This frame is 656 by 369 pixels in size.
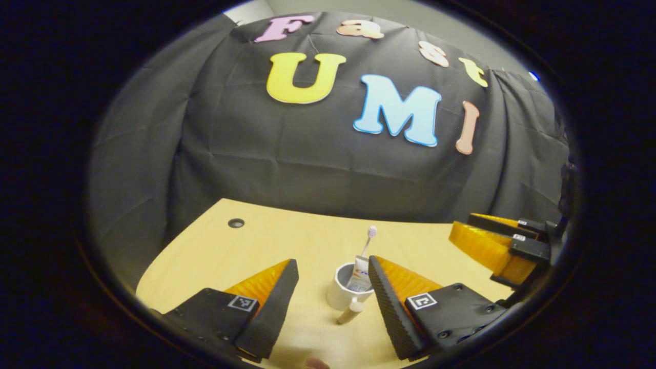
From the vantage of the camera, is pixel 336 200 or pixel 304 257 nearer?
pixel 304 257

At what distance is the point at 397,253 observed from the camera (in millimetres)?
453

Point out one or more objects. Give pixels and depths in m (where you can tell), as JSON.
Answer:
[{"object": "white cup", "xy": [344, 296], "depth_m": 0.219}, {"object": "desktop", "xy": [287, 240], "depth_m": 0.451}, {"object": "toothbrush", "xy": [371, 235]}]

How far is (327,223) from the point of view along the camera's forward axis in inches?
23.12

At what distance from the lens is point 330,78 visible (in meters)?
0.52

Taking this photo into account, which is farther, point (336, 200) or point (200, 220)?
point (336, 200)

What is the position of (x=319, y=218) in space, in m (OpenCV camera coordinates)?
(-0.038, 0.127, 0.615)

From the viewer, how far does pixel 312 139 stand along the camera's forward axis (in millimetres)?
620

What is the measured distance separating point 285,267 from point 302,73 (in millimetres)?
735

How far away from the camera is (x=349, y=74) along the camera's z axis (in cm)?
51.2

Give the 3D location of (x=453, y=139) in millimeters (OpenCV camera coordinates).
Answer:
(606, -274, 591)

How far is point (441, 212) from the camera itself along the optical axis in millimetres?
740

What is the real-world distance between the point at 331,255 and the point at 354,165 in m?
0.41

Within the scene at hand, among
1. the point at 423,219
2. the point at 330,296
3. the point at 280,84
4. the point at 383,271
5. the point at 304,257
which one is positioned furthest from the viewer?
the point at 423,219

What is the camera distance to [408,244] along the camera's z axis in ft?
1.66

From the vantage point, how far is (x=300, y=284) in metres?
0.30

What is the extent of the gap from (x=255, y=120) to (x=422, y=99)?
0.73 m

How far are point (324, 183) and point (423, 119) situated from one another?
0.55m
